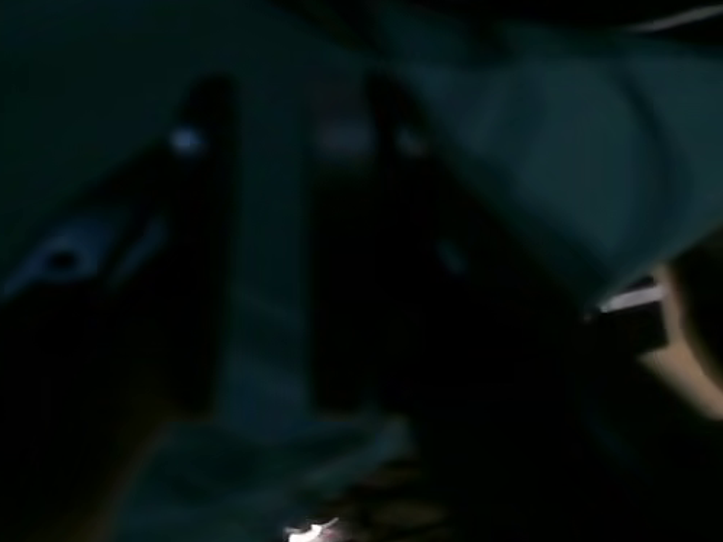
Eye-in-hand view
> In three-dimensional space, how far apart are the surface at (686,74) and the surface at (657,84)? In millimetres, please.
18 mm.
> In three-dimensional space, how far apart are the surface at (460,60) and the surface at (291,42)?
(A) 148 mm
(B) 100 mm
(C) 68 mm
C
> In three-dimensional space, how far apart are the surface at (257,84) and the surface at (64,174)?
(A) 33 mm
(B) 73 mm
B
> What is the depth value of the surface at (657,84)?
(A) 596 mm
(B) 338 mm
B
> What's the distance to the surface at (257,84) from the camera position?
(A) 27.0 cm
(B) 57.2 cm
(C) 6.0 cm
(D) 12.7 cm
A
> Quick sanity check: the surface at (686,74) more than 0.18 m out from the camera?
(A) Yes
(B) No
A
